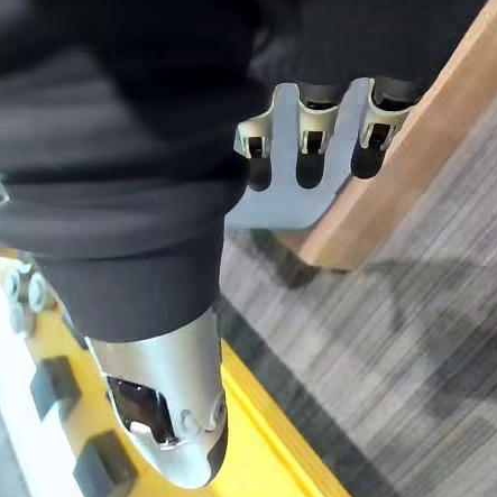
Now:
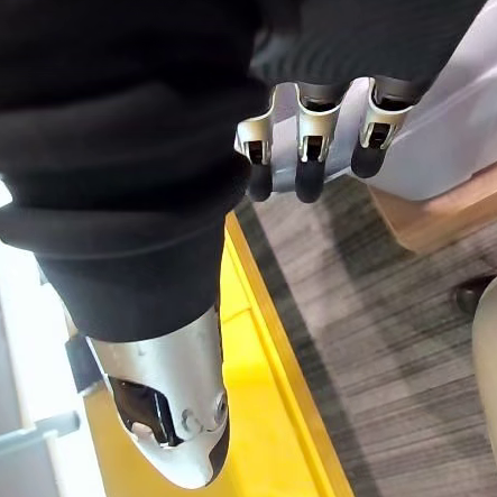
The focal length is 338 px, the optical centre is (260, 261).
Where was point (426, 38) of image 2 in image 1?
on the gripper
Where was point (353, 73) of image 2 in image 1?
on the gripper
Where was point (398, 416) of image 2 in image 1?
[402, 425]
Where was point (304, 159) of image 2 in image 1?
on the gripper
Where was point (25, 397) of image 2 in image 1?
out of view
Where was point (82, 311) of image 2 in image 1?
on the gripper
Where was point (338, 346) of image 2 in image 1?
[324, 378]
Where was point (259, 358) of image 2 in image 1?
[236, 411]
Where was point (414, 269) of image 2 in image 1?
[355, 281]
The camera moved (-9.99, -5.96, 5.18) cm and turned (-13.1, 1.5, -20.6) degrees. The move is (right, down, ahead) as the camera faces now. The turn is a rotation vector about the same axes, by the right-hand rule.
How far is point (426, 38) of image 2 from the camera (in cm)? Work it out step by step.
Match in image 1: it moves with the camera, so can't triangulate
Depth by eye ≈ 7.1 cm
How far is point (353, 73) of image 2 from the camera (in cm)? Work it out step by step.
Match in image 1: it moves with the camera, so can't triangulate
Depth by eye ≈ 8.0 cm
